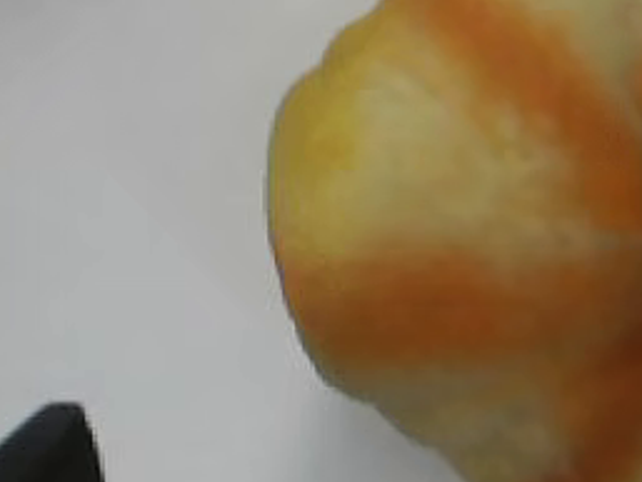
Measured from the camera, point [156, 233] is 0.206 metres away.
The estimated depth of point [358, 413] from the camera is 0.208 metres.
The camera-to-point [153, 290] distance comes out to 0.209 metres.
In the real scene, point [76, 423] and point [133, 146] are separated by 0.092 metres, point to point.
